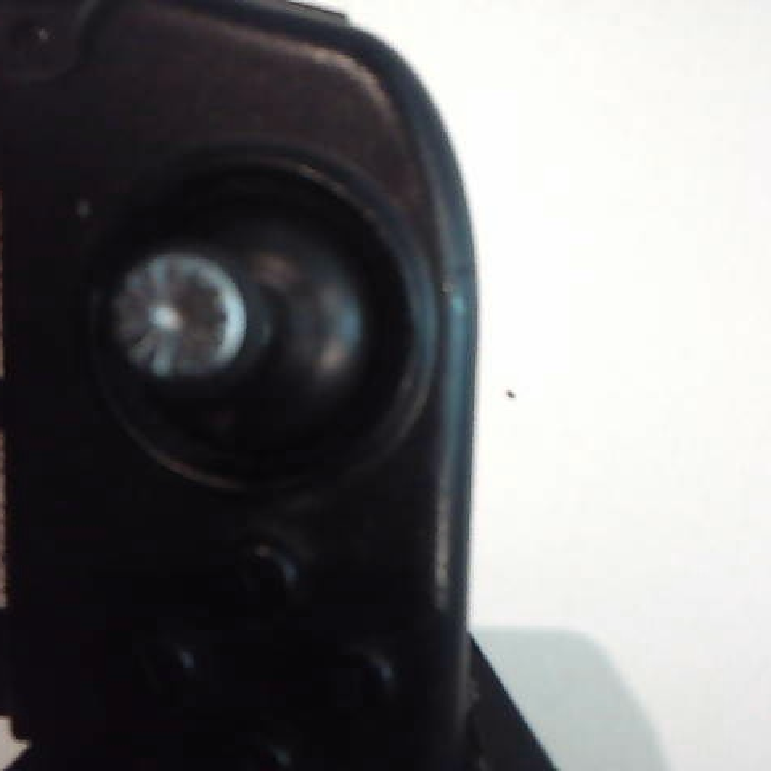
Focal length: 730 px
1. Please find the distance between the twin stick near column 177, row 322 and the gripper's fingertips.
0.052 m
